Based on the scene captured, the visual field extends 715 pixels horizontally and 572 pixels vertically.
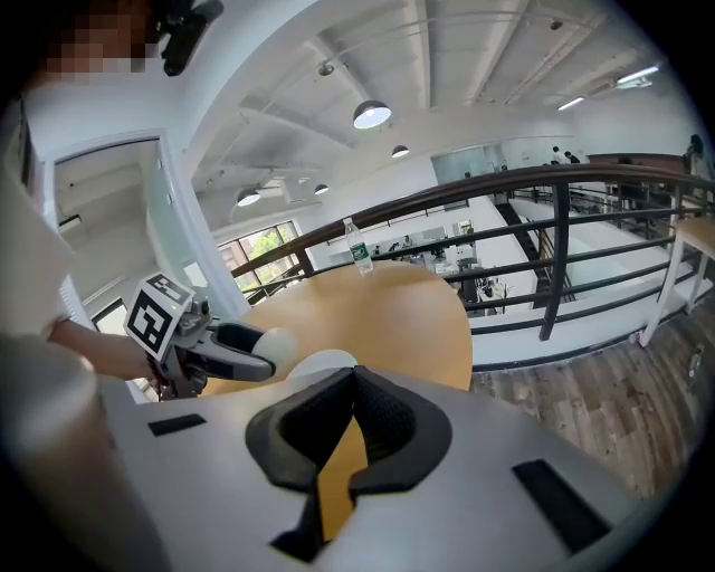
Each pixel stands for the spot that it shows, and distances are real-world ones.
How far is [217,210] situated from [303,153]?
3.06m

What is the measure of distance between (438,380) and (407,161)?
22.747 ft

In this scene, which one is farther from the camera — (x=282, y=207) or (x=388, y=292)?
(x=282, y=207)

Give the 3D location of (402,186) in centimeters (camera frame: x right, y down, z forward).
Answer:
(170.6, -343.3, 571.4)

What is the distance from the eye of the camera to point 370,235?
6179 millimetres

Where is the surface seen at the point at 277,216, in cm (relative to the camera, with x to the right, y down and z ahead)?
(-263.3, -205.6, 511.3)

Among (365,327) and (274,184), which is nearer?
(365,327)

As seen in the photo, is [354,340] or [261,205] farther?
[261,205]

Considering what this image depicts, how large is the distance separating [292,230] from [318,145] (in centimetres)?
329.4

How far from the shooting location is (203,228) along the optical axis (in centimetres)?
106.8

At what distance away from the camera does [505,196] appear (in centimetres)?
464.4

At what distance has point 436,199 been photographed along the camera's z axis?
0.62m

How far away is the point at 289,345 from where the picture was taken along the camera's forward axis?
212 mm

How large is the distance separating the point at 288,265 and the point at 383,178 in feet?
15.79

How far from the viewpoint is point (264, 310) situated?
0.77m

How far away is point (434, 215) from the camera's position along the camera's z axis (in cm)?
550.8

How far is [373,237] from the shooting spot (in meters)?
6.16
